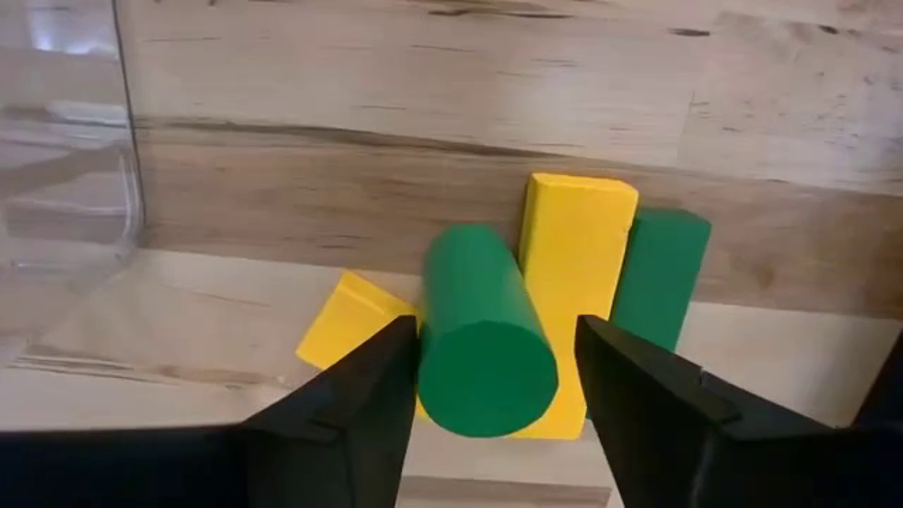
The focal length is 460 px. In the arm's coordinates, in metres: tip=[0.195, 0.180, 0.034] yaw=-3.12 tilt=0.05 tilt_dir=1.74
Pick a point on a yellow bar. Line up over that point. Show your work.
Yellow bar: pixel (577, 240)
Spot straight below the gripper: (505, 333)
Gap right in the picture ≈ 0.022 m
Gap up in the picture ≈ 0.013 m
Picture right, in the arm's axes = (cos(yaw), sin(yaw)) = (cos(-3.12), sin(-3.12)) = (-1.000, -0.022)
Picture up, in the arm's axes = (-sin(yaw), cos(yaw)) = (0.022, -1.000)
Move = gap right * picture right + gap up * picture up = 0.022 * (-1.000, -0.022) + 0.013 * (0.022, -1.000) = (-0.022, -0.013) m
Target = tip + move = (0.195, 0.180) + (-0.022, -0.013) = (0.173, 0.167) m
Length of the move = sqrt((-0.022)^2 + (-0.013)^2) = 0.026 m
Already lined up (within 0.02 m)? 0.026 >= 0.02, so no
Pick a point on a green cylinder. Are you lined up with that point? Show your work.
Green cylinder: pixel (479, 337)
Spot straight below the gripper: (505, 333)
Gap right in the picture ≈ -0.007 m
Gap up in the picture ≈ 0.010 m
Picture right, in the arm's axes = (cos(yaw), sin(yaw)) = (cos(-3.12), sin(-3.12)) = (-1.000, -0.022)
Picture up, in the arm's axes = (-sin(yaw), cos(yaw)) = (0.022, -1.000)
Move = gap right * picture right + gap up * picture up = -0.007 * (-1.000, -0.022) + 0.010 * (0.022, -1.000) = (0.007, -0.010) m
Target = tip + move = (0.195, 0.180) + (0.007, -0.010) = (0.202, 0.170) m
Length of the move = sqrt(0.007^2 + (-0.010)^2) = 0.012 m
Lined up (within 0.02 m)? 0.012 < 0.02, so yes
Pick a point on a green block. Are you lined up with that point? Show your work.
Green block: pixel (661, 275)
Spot straight below the gripper: (505, 333)
Gap right in the picture ≈ 0.049 m
Gap up in the picture ≈ 0.000 m
Picture right, in the arm's axes = (cos(yaw), sin(yaw)) = (cos(-3.12), sin(-3.12)) = (-1.000, -0.022)
Picture up, in the arm's axes = (-sin(yaw), cos(yaw)) = (0.022, -1.000)
Move = gap right * picture right + gap up * picture up = 0.049 * (-1.000, -0.022) + 0.000 * (0.022, -1.000) = (-0.049, -0.001) m
Target = tip + move = (0.195, 0.180) + (-0.049, -0.001) = (0.146, 0.179) m
Length of the move = sqrt((-0.049)^2 + (-0.001)^2) = 0.049 m
Lined up (within 0.02 m)? 0.049 >= 0.02, so no
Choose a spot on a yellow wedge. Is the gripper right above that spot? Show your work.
Yellow wedge: pixel (346, 318)
Spot straight below the gripper: (505, 333)
Gap right in the picture ≈ -0.045 m
Gap up in the picture ≈ -0.013 m, after correcting for the viewing angle (in raw pixels, the point is above the landing spot)
Picture right, in the arm's axes = (cos(yaw), sin(yaw)) = (cos(-3.12), sin(-3.12)) = (-1.000, -0.022)
Picture up, in the arm's axes = (-sin(yaw), cos(yaw)) = (0.022, -1.000)
Move = gap right * picture right + gap up * picture up = -0.045 * (-1.000, -0.022) + (-0.013) * (0.022, -1.000) = (0.045, 0.014) m
Target = tip + move = (0.195, 0.180) + (0.045, 0.014) = (0.240, 0.194) m
Length of the move = sqrt(0.045^2 + 0.014^2) = 0.047 m
Lined up (within 0.02 m)? 0.047 >= 0.02, so no
